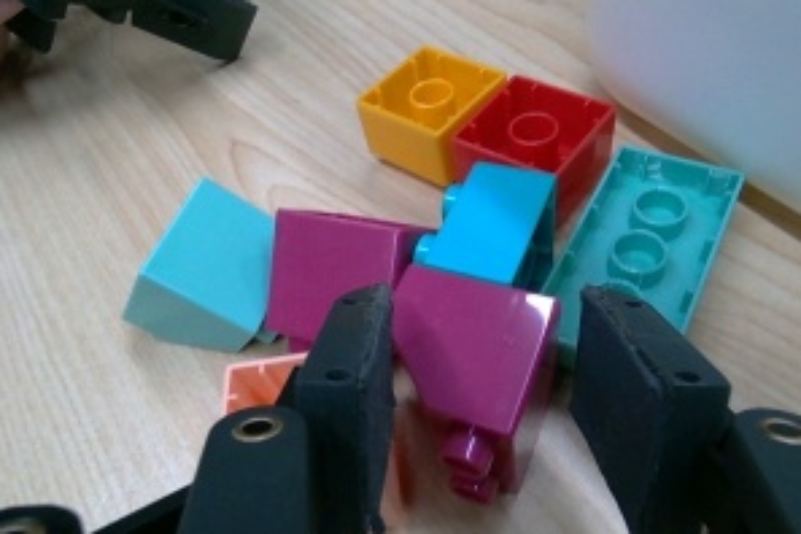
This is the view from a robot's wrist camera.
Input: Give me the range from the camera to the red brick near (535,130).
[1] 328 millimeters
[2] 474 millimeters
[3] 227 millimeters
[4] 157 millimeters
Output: 4
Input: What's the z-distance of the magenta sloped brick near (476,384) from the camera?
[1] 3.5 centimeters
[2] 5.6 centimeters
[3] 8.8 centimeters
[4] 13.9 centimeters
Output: 3
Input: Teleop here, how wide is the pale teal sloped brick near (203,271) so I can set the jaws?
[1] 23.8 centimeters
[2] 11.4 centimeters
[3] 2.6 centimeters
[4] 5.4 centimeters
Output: 3
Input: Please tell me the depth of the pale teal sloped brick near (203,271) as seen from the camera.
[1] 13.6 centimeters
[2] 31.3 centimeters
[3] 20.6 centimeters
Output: 1
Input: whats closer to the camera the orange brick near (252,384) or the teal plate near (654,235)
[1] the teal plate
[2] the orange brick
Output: 2
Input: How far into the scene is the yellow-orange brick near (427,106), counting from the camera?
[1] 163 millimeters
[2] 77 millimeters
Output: 1
